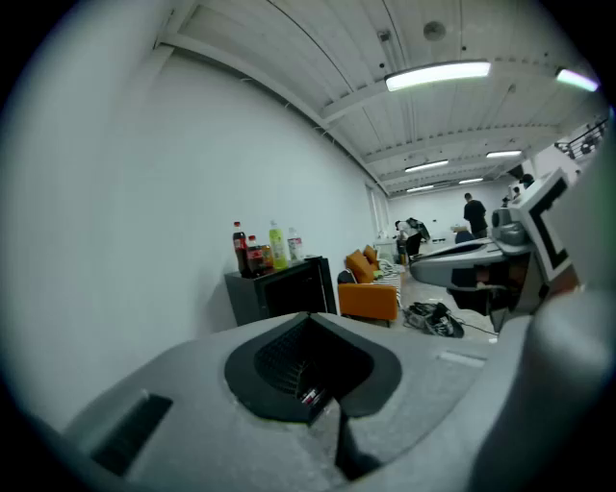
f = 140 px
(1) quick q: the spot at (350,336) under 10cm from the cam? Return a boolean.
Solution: True
